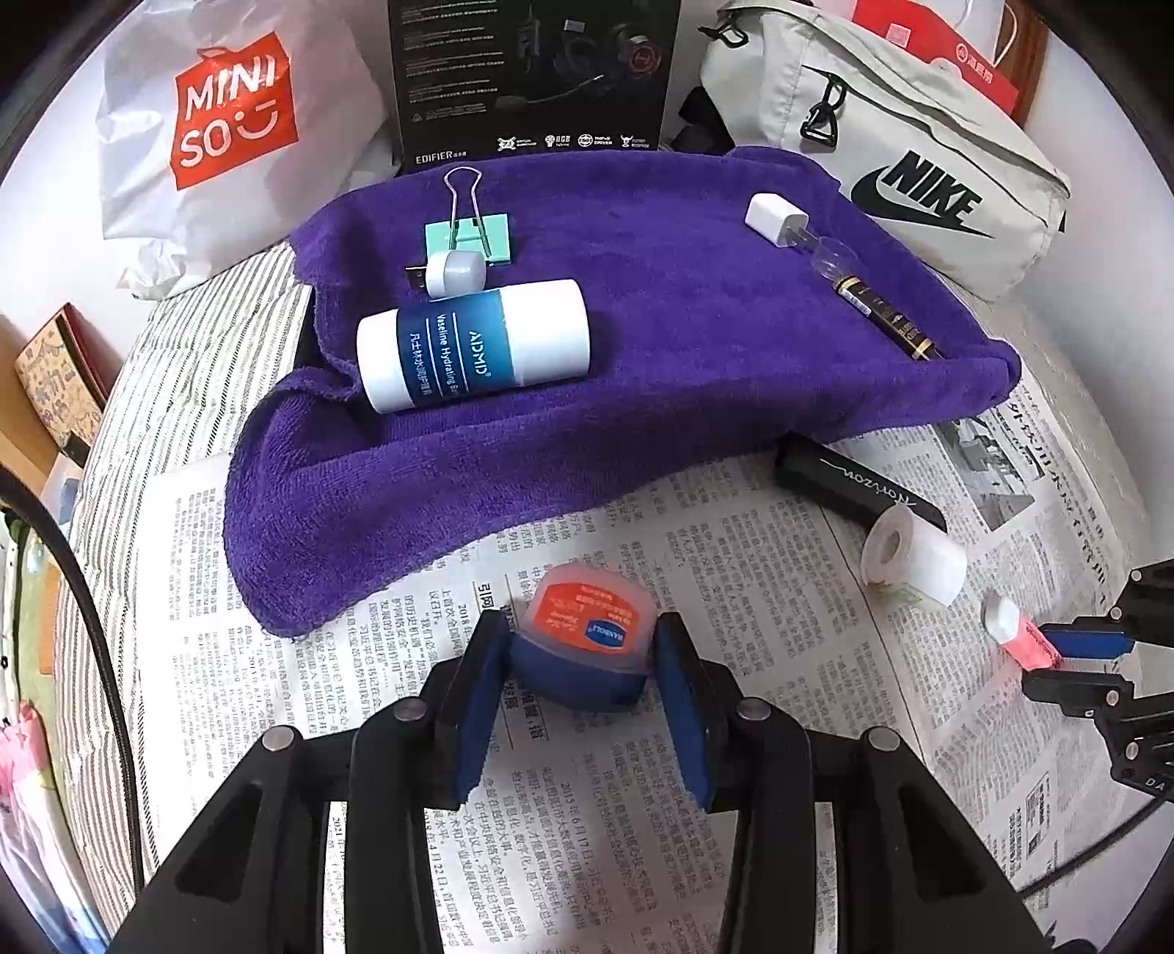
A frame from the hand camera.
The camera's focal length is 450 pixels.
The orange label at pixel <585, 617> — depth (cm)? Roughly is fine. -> 11 centimetres
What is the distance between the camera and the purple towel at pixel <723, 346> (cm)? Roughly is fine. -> 18 centimetres
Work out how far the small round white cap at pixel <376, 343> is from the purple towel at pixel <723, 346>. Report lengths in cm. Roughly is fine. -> 14 centimetres
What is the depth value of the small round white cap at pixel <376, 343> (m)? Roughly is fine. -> 0.13 metres
